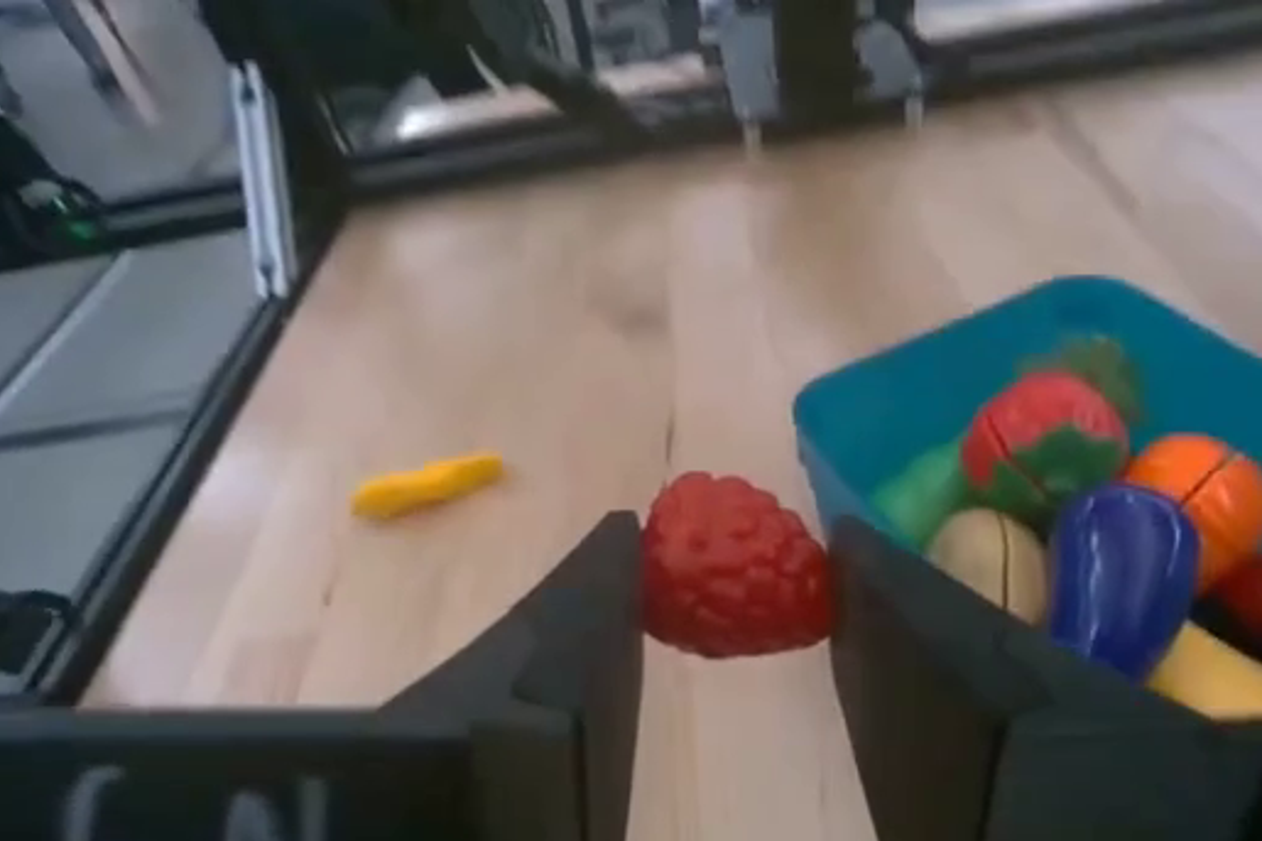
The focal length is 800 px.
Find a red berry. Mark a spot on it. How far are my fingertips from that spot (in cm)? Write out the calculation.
Where the fingertips would meet: at (733, 574), depth ≈ 10.9 cm
Red berry: at (736, 565), depth ≈ 9.9 cm
Ahead = object depth − fingertip depth = 9.9 − 10.9 = -1.0 cm
Right of the fingertips ≈ -0.1 cm
Down from the fingertips ≈ -0.3 cm
Distance = √(ahead² + right² + down²) = √((-1.0)² + (-0.1)² + (-0.3)²) = 1.0 cm
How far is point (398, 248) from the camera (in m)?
0.550
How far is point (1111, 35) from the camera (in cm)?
55.4
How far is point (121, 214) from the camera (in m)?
0.639
